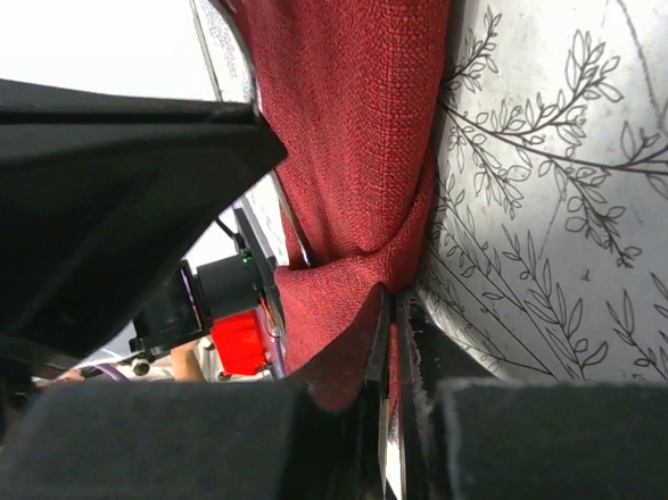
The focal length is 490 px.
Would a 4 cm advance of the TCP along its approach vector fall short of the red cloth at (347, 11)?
No
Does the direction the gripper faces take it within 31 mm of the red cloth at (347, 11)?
No
